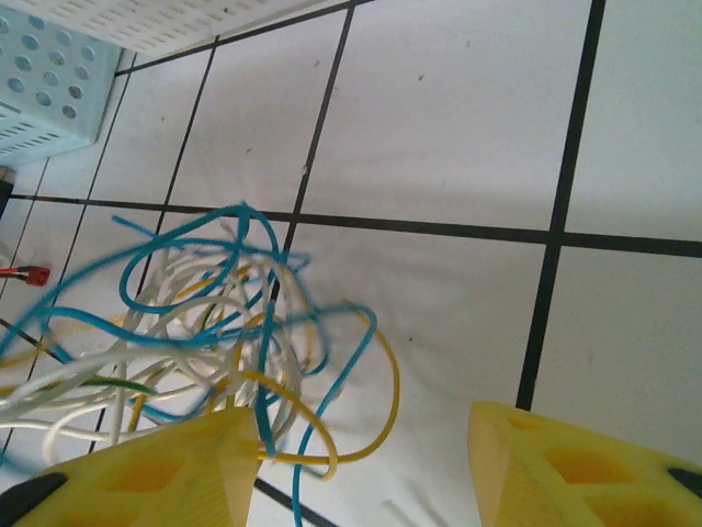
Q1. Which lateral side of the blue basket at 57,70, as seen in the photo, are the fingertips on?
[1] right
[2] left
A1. [1] right

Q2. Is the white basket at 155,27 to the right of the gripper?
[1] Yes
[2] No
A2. [2] No

